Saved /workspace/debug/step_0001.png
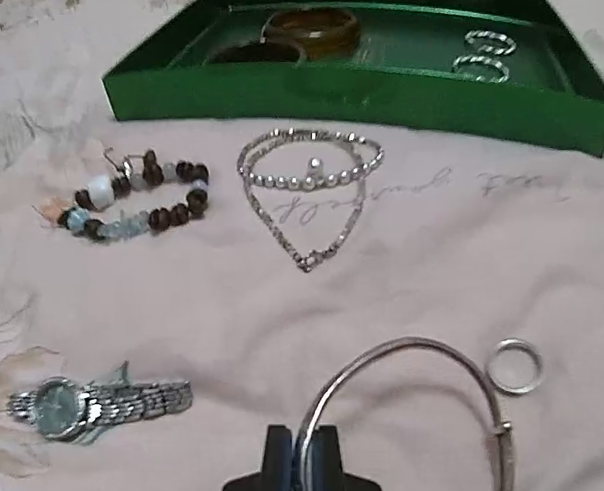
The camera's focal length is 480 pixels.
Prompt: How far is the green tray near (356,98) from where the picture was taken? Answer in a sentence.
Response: The green tray near (356,98) appears at a camera distance of 0.245m.

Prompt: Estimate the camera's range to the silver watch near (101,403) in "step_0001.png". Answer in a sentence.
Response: The camera is separated from the silver watch near (101,403) in "step_0001.png" by 0.151m.

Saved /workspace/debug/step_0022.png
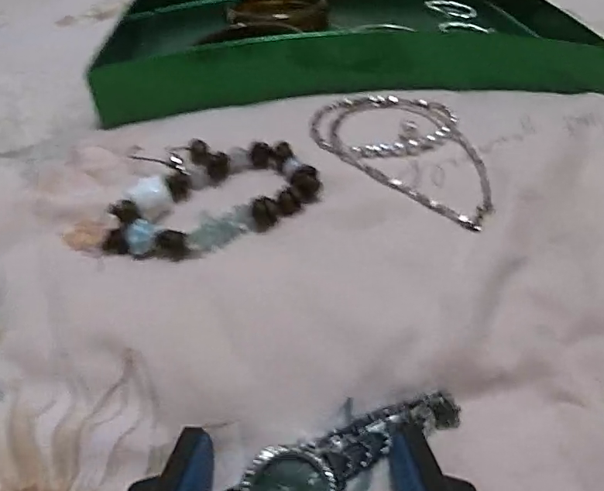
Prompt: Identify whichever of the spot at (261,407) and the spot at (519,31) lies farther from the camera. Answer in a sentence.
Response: Given the spot at (261,407) and the spot at (519,31), the farther one from the lens is the spot at (519,31).

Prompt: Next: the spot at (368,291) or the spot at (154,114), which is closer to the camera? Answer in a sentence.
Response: Checking the spot at (368,291) against the spot at (154,114), the one with less depth is the spot at (368,291).

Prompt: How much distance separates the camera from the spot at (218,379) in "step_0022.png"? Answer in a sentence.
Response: The z-distance from the camera to the spot at (218,379) in "step_0022.png" is 0.122m.

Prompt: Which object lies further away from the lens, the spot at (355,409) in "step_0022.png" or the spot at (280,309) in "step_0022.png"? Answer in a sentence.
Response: Depth comparison of the spot at (355,409) in "step_0022.png" and the spot at (280,309) in "step_0022.png": the farther is the spot at (280,309) in "step_0022.png".

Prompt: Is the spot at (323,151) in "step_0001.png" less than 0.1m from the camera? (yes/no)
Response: no

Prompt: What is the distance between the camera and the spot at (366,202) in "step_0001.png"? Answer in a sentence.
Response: The camera is separated from the spot at (366,202) in "step_0001.png" by 0.206m.

